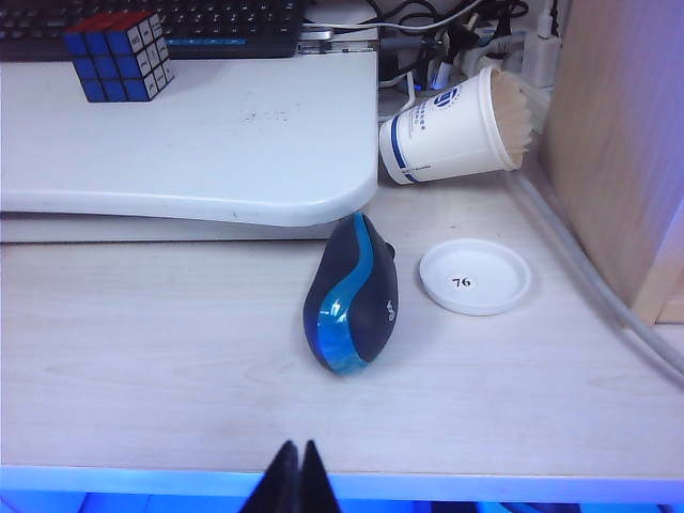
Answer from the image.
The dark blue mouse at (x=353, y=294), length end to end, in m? 0.081 meters
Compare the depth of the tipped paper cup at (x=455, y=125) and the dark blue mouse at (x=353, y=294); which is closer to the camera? The dark blue mouse
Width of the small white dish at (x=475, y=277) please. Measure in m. 0.072 meters
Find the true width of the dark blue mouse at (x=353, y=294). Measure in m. 0.048 meters
